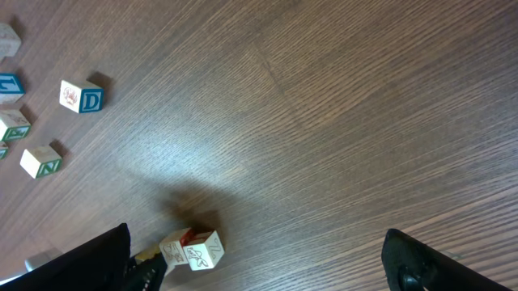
(1) To bring the green-faced cube located at (42, 161) over to the pale wooden cube located at (204, 250), does the robot need to move it down or up in the image?
Solution: down
(2) Find the green-faced cube located at (42, 161) in the image. Is the pale wooden cube located at (204, 250) to the right or left of it?
Solution: right
(3) With the gripper camera view in mind, would the pale wooden cube located at (204, 250) be wider than 5 centimetres? Reply YES or NO.
Solution: NO
